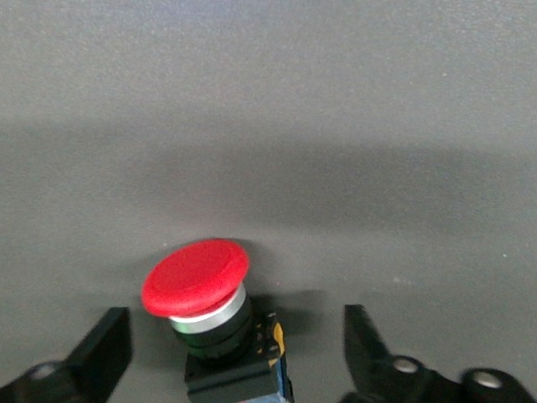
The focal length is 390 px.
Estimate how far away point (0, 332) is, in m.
0.16
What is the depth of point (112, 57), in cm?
13.2
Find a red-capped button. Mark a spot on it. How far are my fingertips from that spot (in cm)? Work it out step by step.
Where the fingertips would meet: at (239, 334), depth ~ 16.4 cm
Red-capped button: at (201, 275), depth ~ 13.5 cm
Ahead = object depth - fingertip depth = 13.5 - 16.4 = -2.9 cm
Right of the fingertips ~ -1.1 cm
Down from the fingertips ~ -3.1 cm
Distance = sqrt(ahead**2 + right**2 + down**2) = sqrt((-2.9)**2 + (-1.1)**2 + (-3.1)**2) = 4.4 cm
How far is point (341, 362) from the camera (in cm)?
16.9
